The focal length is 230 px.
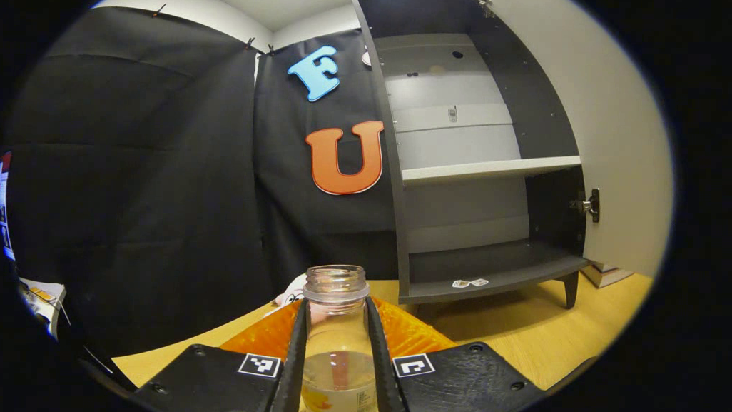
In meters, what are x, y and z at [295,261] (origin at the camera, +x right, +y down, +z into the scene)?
(-0.261, 0.240, 0.803)

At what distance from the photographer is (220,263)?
66.3cm

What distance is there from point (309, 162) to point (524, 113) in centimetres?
70.2

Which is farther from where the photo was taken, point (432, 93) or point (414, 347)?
point (432, 93)

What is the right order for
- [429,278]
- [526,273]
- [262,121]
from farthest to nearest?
[262,121] > [429,278] > [526,273]

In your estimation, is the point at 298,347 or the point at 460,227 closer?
the point at 298,347

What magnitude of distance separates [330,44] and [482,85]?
2.421ft

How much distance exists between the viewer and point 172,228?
0.540 m

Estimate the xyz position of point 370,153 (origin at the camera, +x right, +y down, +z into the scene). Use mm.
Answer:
(17, -190, 718)

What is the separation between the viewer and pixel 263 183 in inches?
31.03

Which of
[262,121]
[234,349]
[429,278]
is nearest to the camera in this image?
[234,349]

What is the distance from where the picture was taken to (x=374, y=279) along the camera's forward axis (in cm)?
73.1

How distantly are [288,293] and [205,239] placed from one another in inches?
16.20

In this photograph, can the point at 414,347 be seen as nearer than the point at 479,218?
Yes

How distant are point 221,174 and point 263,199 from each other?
7.72 inches

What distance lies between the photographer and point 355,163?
73.9cm

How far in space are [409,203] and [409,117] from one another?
25.6cm

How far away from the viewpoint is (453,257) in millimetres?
461

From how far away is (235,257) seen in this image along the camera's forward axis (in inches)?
27.77

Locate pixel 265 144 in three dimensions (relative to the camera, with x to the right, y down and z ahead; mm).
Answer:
(-382, -267, 787)

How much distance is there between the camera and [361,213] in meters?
0.728

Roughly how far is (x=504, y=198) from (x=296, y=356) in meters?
0.565

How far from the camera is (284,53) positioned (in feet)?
2.730
